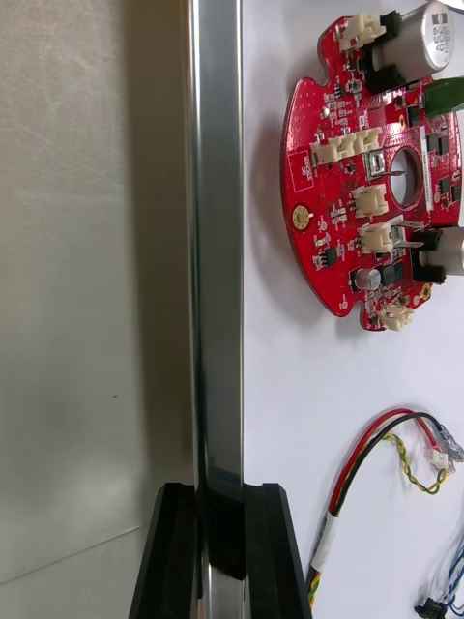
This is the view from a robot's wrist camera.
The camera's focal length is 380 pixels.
How far does the point at column 377, row 236 sit from the red circuit board near column 339, row 193?
1.8 centimeters
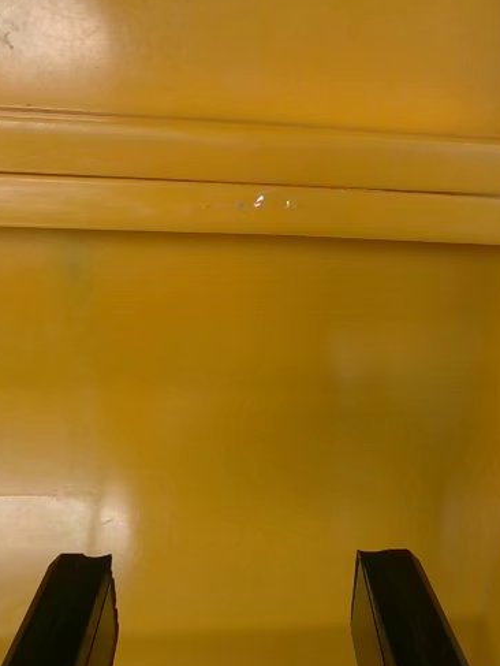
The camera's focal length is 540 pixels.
How far does the point at column 145, row 506 sit from the yellow plastic bin near column 256, row 372?
8.9 centimeters
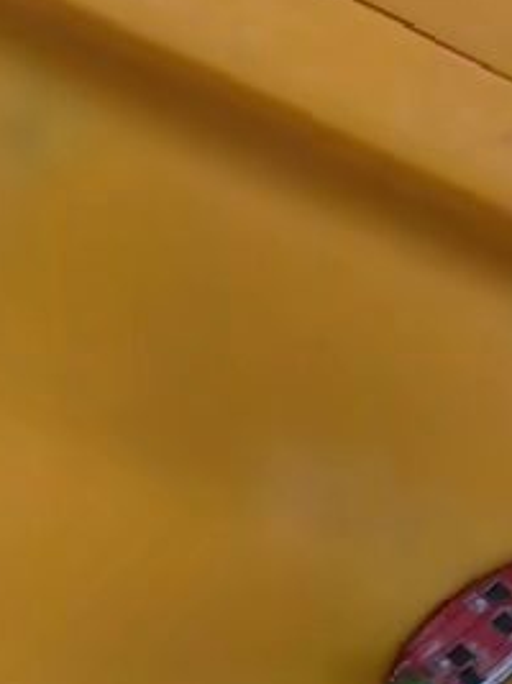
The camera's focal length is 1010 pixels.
How far does the point at column 300, row 616 sit from the point at column 487, row 436?
6.2 centimeters
